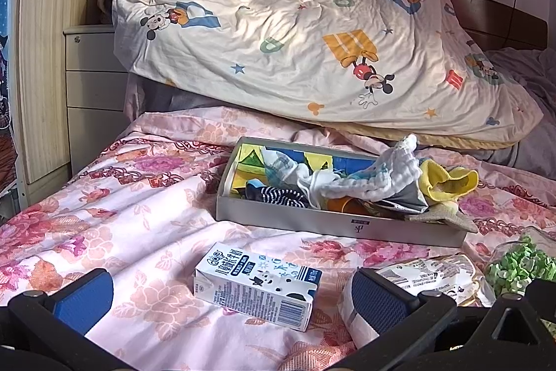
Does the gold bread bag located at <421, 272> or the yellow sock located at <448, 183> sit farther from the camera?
the yellow sock
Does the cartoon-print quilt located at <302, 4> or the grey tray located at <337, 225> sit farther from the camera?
the cartoon-print quilt
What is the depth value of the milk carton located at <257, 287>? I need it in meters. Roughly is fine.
approx. 0.33 meters
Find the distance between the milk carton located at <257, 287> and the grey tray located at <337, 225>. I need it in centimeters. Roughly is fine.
approx. 18 centimeters
